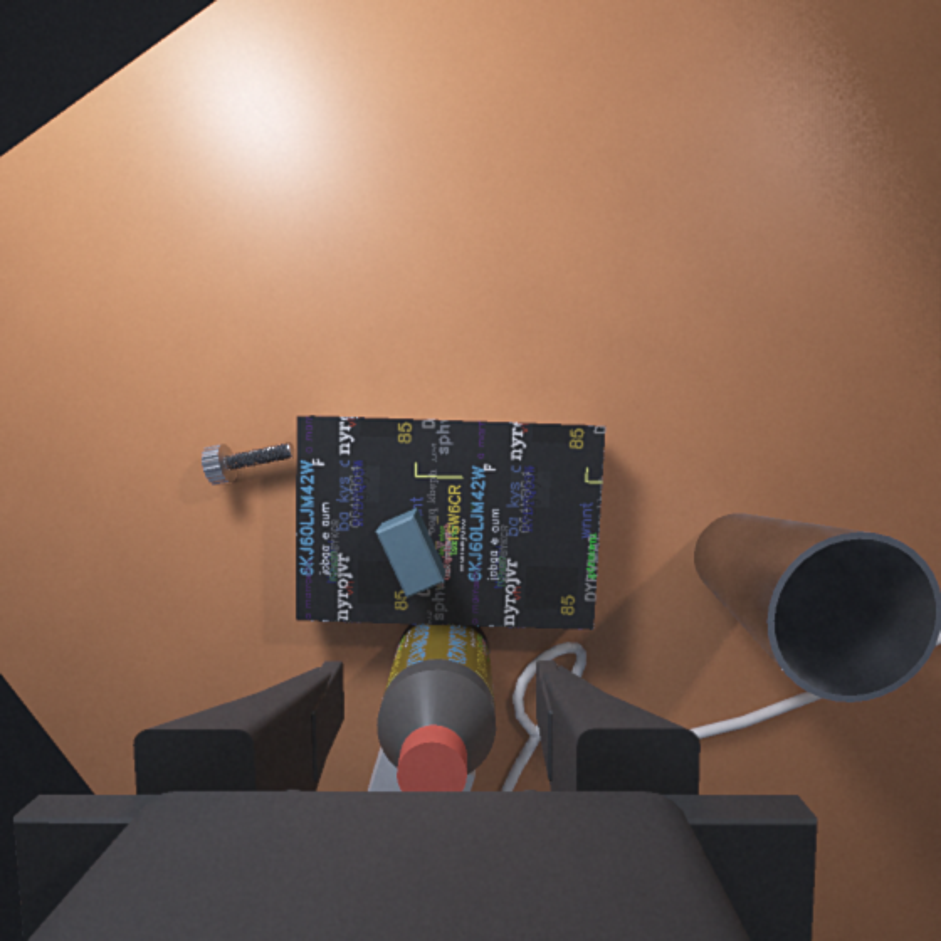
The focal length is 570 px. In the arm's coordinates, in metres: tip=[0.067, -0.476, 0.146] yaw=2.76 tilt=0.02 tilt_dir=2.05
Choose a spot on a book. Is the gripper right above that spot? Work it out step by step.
Book: pixel (473, 509)
Spot straight below the gripper: (455, 531)
Gap right in the image ≈ 0.010 m
Gap up in the image ≈ 0.013 m
Image right, in the arm's axes = (cos(yaw), sin(yaw)) = (cos(2.76), sin(2.76)) = (-0.928, 0.372)
Image up, in the arm's axes = (-sin(yaw), cos(yaw)) = (-0.372, -0.928)
Move = gap right × image right + gap up × image up = 0.010 × (-0.928, 0.372) + 0.013 × (-0.372, -0.928) = (-0.014, -0.008) m
New position = tip + move = (0.067, -0.476) + (-0.014, -0.008) = (0.053, -0.484) m
Length of the move = √((-0.014)² + (-0.008)²) = 0.016 m
Lined up (within 0.02 m)? 0.016 < 0.02, so yes
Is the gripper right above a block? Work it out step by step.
Block: pixel (412, 553)
Spot straight below the gripper: (455, 531)
Gap right in the image ≈ -0.022 m
Gap up in the image ≈ -0.006 m
Image right, in the arm's axes = (cos(yaw), sin(yaw)) = (cos(2.76), sin(2.76)) = (-0.928, 0.372)
Image up, in the arm's axes = (-sin(yaw), cos(yaw)) = (-0.372, -0.928)
Move = gap right × image right + gap up × image up = -0.022 × (-0.928, 0.372) + (-0.006) × (-0.372, -0.928) = (0.023, -0.003) m
New position = tip + move = (0.067, -0.476) + (0.023, -0.003) = (0.090, -0.479) m
Length of the move = √(0.023² + (-0.003)²) = 0.023 m
Lined up (within 0.02 m)? 0.023 ≥ 0.02, so no
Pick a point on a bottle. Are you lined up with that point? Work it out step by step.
Bottle: pixel (437, 708)
Spot straight below the gripper: (455, 531)
Gap right in the image ≈ -0.007 m
Gap up in the image ≈ -0.068 m
Image right, in the arm's axes = (cos(yaw), sin(yaw)) = (cos(2.76), sin(2.76)) = (-0.928, 0.372)
Image up, in the arm's axes = (-sin(yaw), cos(yaw)) = (-0.372, -0.928)
Move = gap right × image right + gap up × image up = -0.007 × (-0.928, 0.372) + (-0.068) × (-0.372, -0.928) = (0.032, 0.061) m
New position = tip + move = (0.067, -0.476) + (0.032, 0.061) = (0.099, -0.415) m
Length of the move = √(0.032² + 0.061²) = 0.069 m
Lined up (within 0.02 m)? 0.069 ≥ 0.02, so no
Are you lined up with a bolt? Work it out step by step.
Bolt: pixel (229, 461)
Spot straight below the gripper: (455, 531)
Gap right in the image ≈ -0.133 m
Gap up in the image ≈ 0.041 m
Image right, in the arm's axes = (cos(yaw), sin(yaw)) = (cos(2.76), sin(2.76)) = (-0.928, 0.372)
Image up, in the arm's axes = (-sin(yaw), cos(yaw)) = (-0.372, -0.928)
Move = gap right × image right + gap up × image up = -0.133 × (-0.928, 0.372) + 0.041 × (-0.372, -0.928) = (0.108, -0.088) m
New position = tip + move = (0.067, -0.476) + (0.108, -0.088) = (0.175, -0.564) m
Length of the move = √(0.108² + (-0.088)²) = 0.139 m
Lined up (within 0.02 m)? 0.139 ≥ 0.02, so no
